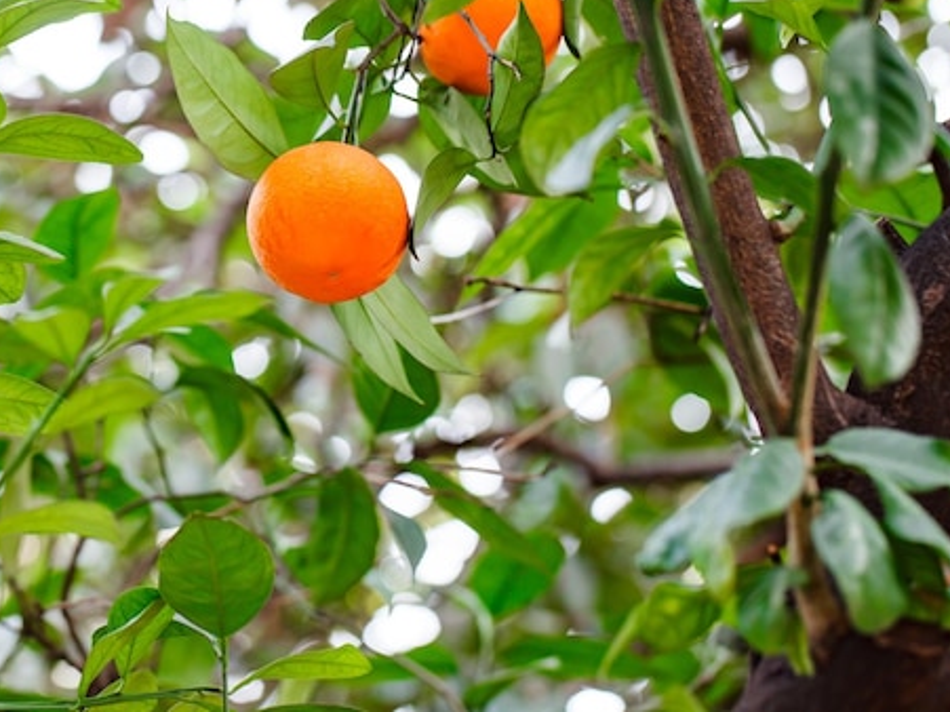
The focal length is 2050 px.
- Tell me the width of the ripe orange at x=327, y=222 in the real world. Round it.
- About 7 centimeters.
